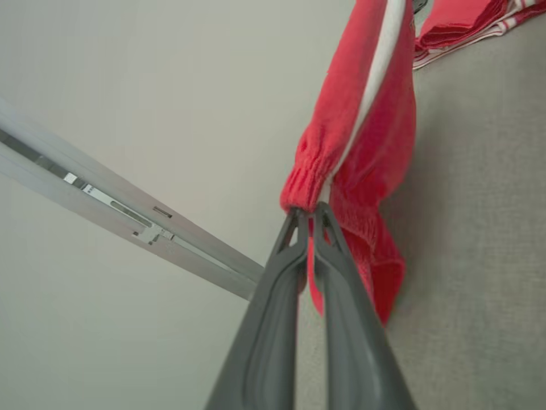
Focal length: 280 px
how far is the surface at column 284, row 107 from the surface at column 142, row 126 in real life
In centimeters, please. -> 31.3 centimeters
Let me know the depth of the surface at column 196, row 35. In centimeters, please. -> 55.0 centimeters
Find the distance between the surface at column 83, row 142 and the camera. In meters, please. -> 0.453 meters
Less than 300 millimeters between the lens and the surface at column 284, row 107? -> nope
